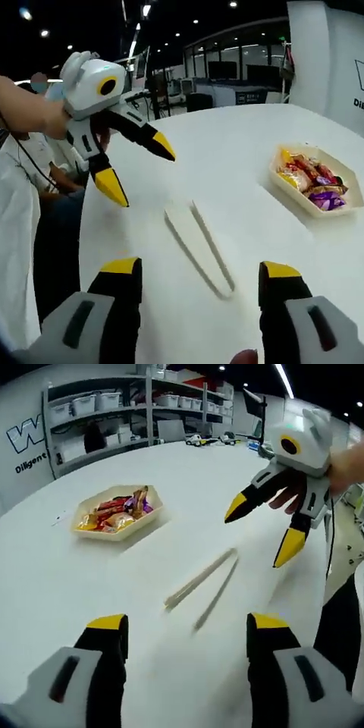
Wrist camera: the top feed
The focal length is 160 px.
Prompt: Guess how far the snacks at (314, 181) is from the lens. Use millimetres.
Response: approximately 200 millimetres

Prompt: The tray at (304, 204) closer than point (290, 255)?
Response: nope

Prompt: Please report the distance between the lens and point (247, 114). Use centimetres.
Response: approximately 58.8 centimetres

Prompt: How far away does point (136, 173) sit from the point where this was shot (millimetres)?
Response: approximately 342 millimetres

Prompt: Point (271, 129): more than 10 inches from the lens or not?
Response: yep

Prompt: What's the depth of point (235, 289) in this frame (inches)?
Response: approximately 5.3 inches

